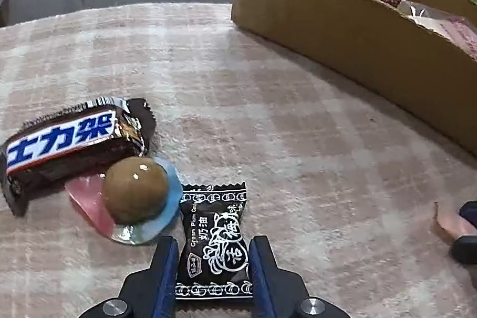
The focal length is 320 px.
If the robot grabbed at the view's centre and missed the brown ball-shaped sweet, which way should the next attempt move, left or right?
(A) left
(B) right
A
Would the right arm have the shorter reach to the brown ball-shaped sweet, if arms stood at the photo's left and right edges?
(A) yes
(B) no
B
